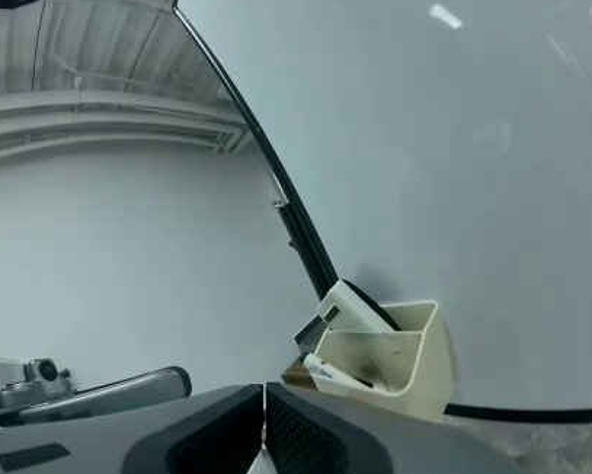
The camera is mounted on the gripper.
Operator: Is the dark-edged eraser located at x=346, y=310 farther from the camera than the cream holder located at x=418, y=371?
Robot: Yes
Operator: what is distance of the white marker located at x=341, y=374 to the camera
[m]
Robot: 0.18 m
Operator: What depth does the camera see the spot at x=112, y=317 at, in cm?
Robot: 94 cm
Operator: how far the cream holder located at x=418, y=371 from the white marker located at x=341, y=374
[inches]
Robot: 3 in
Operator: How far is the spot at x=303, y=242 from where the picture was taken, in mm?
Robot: 292 mm
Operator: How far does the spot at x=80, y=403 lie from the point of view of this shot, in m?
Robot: 0.06 m
